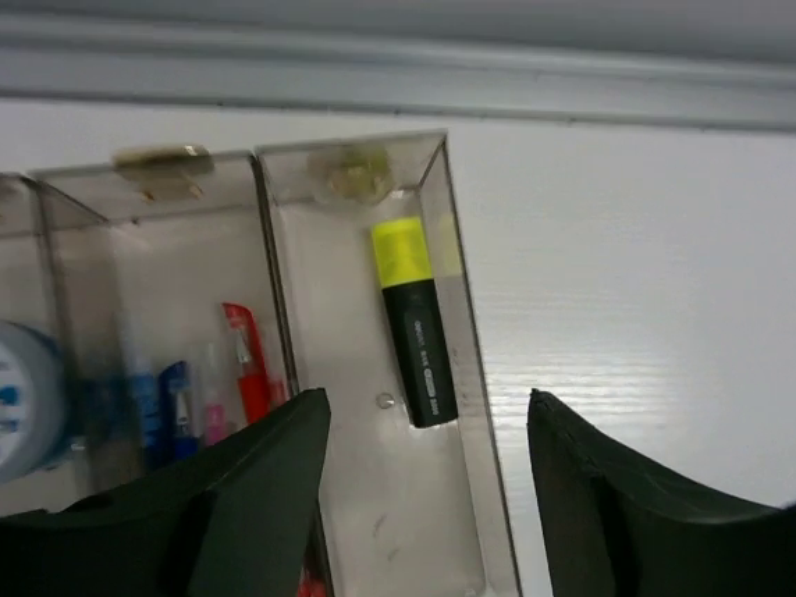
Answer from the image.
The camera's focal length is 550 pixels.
**Question:** Say whether the yellow-capped highlighter at pixel 416,324 is less than 70mm from the pincer tips.
**Answer:** no

**Question:** Say whether the blue-and-white disc at pixel 18,419 is less than 200mm from the pincer tips.
**Answer:** yes

